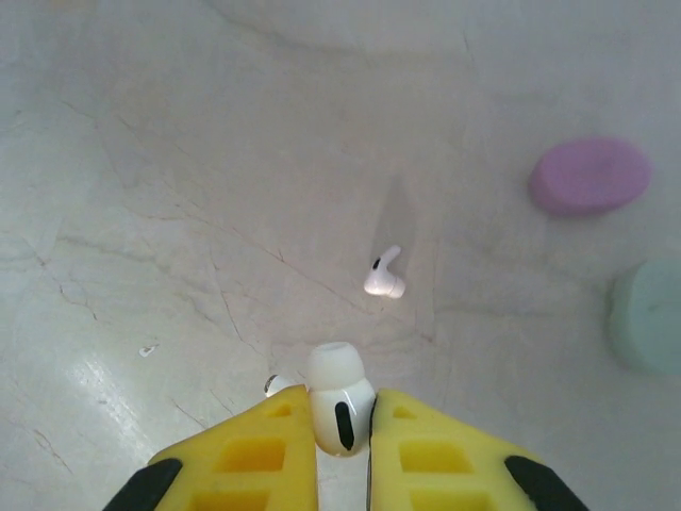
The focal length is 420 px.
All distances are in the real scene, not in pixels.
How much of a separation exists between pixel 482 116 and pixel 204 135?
0.181 meters

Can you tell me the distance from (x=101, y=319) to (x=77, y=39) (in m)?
0.209

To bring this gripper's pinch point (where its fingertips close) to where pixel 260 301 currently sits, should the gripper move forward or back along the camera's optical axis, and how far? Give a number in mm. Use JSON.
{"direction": "forward", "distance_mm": 149}

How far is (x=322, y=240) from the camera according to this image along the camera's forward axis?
25.1cm

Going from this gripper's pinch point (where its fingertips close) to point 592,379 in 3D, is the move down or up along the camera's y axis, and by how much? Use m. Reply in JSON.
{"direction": "down", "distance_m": 0.031}

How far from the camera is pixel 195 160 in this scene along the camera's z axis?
0.269 metres

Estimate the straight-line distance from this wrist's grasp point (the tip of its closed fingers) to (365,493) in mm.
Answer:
148

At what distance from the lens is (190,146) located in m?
0.272

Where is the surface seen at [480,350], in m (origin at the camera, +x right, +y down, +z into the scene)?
(0.080, 0.051, 0.229)

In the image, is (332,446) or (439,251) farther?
(439,251)

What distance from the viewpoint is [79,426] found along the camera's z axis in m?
0.227

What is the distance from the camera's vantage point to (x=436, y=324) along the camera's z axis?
0.768 ft

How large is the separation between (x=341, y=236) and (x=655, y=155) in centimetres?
20.1

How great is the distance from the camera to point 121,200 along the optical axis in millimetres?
264

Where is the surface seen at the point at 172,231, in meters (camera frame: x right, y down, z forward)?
(-0.100, -0.016, 0.256)

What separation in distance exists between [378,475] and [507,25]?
318mm

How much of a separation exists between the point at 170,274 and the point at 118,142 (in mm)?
101

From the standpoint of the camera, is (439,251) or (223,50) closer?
(439,251)

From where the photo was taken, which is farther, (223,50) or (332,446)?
(223,50)

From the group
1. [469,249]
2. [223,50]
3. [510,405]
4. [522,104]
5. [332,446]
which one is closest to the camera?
[332,446]

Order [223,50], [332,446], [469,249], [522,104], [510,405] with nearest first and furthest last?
[332,446], [510,405], [469,249], [522,104], [223,50]

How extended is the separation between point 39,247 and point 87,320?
0.060 metres

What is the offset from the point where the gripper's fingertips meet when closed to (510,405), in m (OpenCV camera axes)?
(0.091, 0.044, 0.128)

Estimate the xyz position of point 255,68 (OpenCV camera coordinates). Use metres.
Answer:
(-0.055, -0.130, 0.287)

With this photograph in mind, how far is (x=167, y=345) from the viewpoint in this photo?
0.779 ft

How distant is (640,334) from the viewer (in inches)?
8.06

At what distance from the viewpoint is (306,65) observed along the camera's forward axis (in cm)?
28.6
